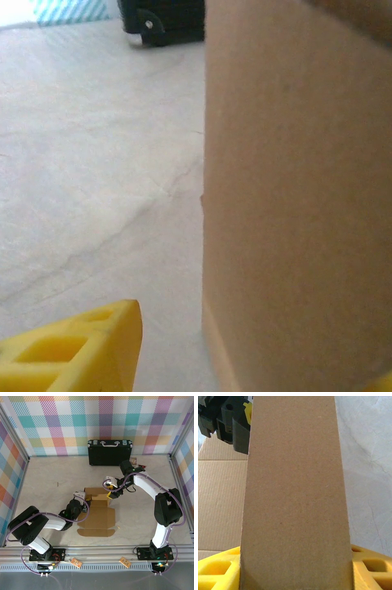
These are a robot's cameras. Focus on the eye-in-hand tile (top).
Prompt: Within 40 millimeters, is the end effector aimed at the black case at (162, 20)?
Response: no

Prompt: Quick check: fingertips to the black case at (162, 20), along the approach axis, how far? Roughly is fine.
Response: roughly 305 millimeters

